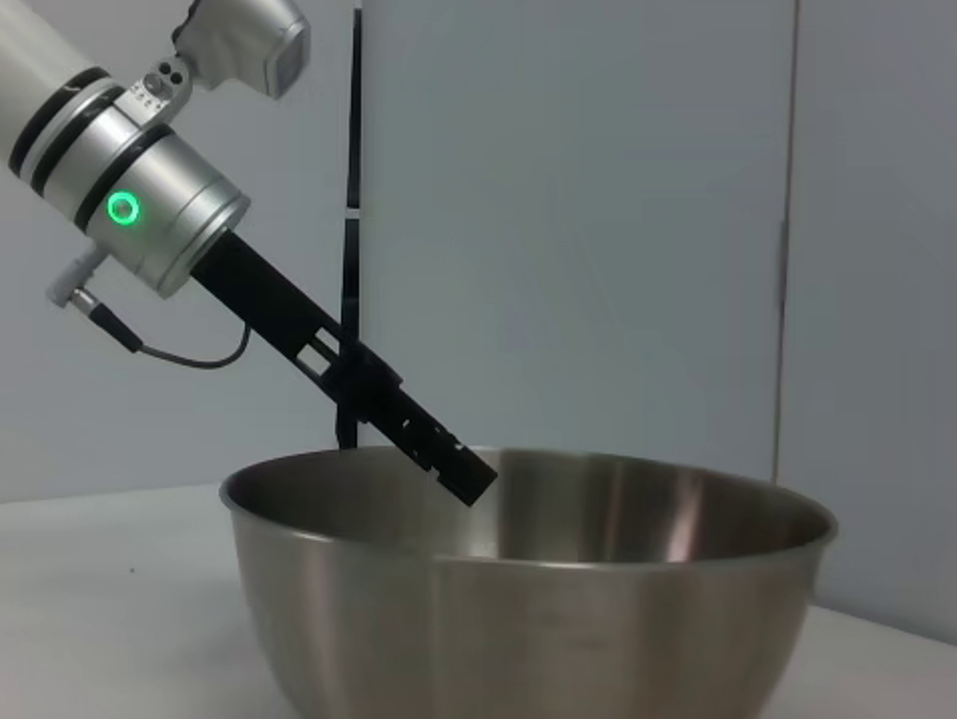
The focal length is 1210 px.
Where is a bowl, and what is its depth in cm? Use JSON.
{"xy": [578, 637], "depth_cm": 36.8}
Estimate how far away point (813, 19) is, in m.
0.662
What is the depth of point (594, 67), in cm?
79.7
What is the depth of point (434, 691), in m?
0.384
